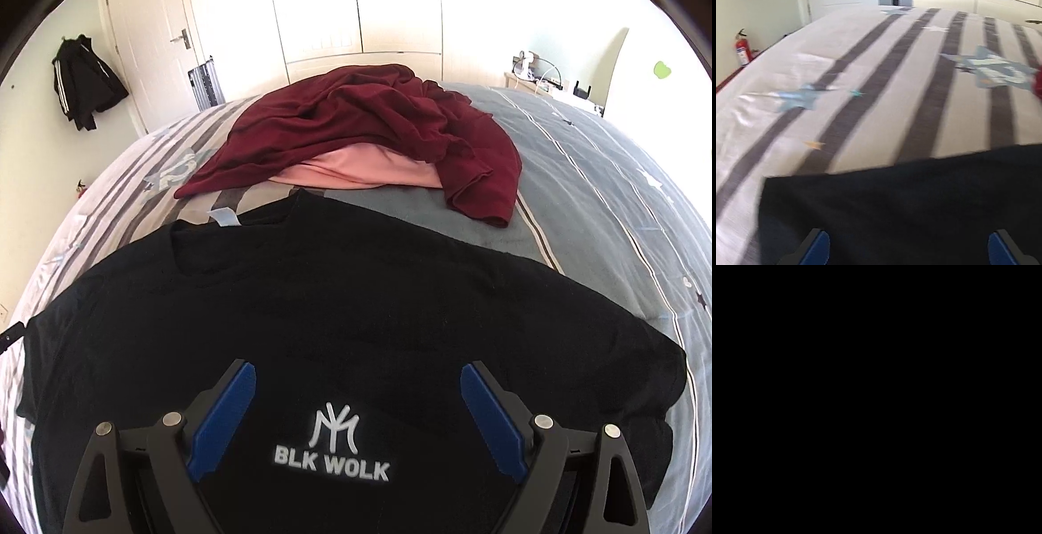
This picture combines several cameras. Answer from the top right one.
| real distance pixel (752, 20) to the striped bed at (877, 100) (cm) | 200.7 |
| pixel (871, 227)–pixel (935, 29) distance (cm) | 55.1 |
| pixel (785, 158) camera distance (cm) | 25.2 |
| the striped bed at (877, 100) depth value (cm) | 32.3 |
